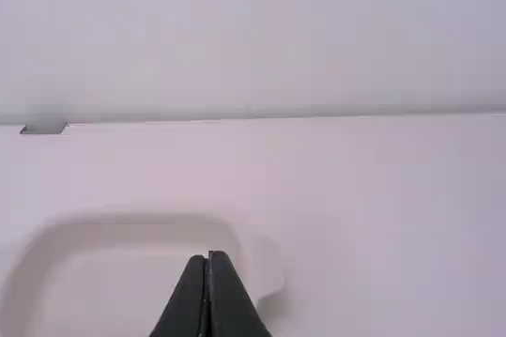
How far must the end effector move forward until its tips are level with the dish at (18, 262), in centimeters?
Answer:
15.0 cm
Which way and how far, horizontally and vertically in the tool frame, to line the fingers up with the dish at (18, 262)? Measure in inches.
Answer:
left 6.0 in, then down 5.7 in
